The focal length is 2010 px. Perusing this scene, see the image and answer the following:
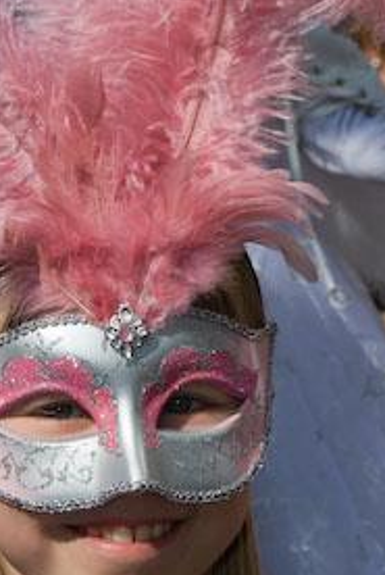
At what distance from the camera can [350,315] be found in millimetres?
2005

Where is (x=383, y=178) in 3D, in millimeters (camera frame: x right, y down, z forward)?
(201, -115, 2109)

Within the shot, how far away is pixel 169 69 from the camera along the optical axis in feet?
4.45

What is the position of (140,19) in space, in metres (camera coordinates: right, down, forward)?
(-0.04, -0.18, 1.37)

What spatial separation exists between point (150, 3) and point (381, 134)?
79 centimetres

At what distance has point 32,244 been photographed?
1324 millimetres

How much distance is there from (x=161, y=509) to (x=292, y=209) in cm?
22

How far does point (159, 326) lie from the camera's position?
51.6 inches

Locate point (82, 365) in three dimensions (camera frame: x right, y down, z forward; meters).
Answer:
(-0.07, 0.05, 1.30)

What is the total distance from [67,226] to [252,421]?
19 centimetres

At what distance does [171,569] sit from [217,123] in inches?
11.8

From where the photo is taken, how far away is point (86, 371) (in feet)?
4.26

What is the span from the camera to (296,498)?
5.94 feet

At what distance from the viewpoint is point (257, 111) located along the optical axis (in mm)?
1370

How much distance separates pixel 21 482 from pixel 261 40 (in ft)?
1.12

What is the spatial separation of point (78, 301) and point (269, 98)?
22 centimetres

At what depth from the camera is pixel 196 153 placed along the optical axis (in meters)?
1.34

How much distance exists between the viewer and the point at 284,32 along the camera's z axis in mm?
1390
